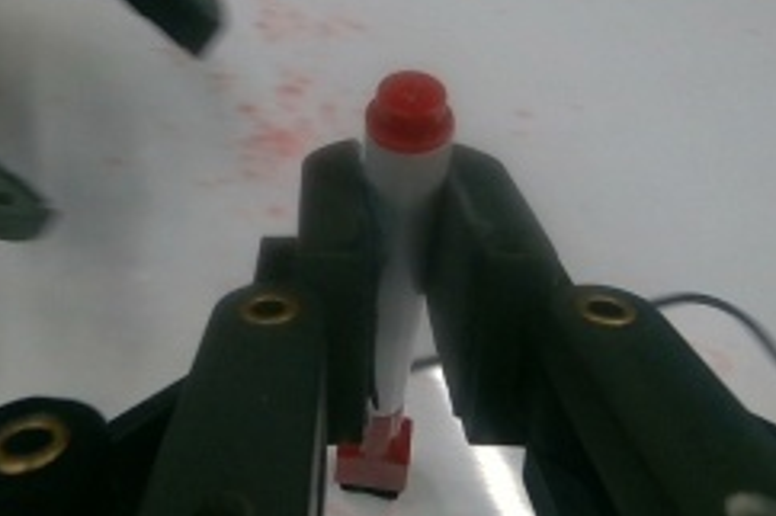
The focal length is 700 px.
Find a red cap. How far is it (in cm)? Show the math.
Pixel: (408, 110)
Endpoints: (410, 72), (410, 152)
Size in pixels = 152 - 72 = 80 px
Real size ≈ 1.1 cm
Depth = focal length · real size / size in pixels = 700 · 1.1 / 80 = 9.6 cm
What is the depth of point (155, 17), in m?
0.20
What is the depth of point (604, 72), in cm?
30.0
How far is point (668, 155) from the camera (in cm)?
26.6
